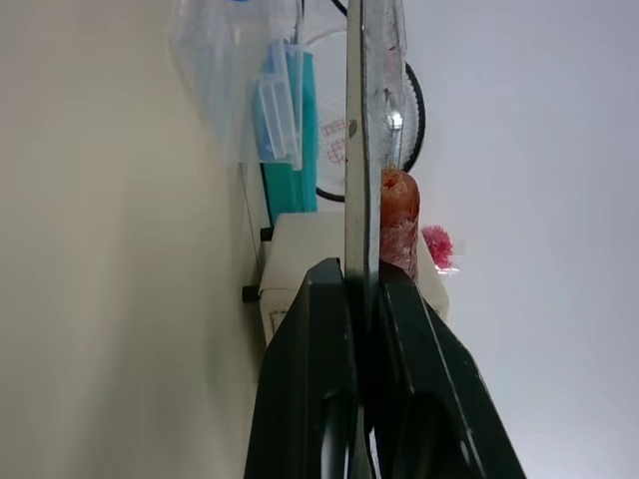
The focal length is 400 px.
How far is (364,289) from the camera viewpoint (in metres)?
0.07

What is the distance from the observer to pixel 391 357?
0.06 meters

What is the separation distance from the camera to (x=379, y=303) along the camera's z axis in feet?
0.23

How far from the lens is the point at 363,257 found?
0.238 feet

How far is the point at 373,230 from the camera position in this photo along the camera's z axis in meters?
0.07

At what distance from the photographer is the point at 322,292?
70 mm

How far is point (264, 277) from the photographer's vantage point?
1.059ft
